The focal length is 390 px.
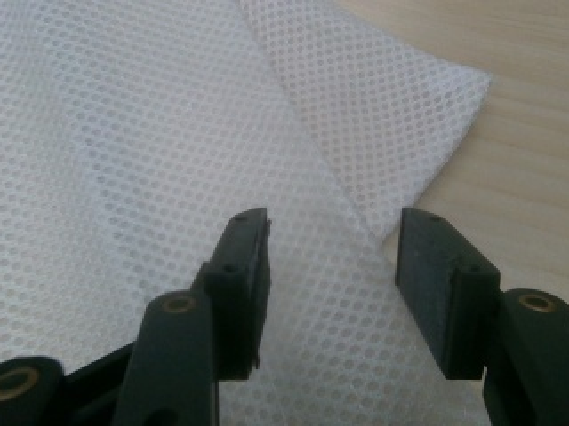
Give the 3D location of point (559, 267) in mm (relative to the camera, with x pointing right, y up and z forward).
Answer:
(100, -20, 136)

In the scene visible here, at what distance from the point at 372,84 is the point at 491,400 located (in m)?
0.13

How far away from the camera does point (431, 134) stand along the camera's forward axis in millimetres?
151

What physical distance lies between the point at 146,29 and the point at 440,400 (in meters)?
0.18

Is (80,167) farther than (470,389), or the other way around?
(80,167)

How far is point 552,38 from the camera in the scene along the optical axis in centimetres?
16.3

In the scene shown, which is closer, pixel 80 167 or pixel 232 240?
pixel 232 240

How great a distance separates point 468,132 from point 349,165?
0.05 m

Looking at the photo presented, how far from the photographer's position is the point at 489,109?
0.15m

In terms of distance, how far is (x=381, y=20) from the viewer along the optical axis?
167 millimetres

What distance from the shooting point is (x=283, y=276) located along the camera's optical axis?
0.11m

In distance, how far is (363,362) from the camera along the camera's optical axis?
0.326ft

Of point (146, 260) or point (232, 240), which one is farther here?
point (146, 260)

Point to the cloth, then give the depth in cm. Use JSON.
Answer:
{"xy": [98, 178], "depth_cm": 14.7}

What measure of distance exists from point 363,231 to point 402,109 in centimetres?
6.6

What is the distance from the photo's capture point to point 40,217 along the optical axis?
5.67 inches

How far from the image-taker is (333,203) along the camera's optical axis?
0.422ft

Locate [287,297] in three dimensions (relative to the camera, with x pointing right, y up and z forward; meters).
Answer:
(0.001, -0.024, 0.110)
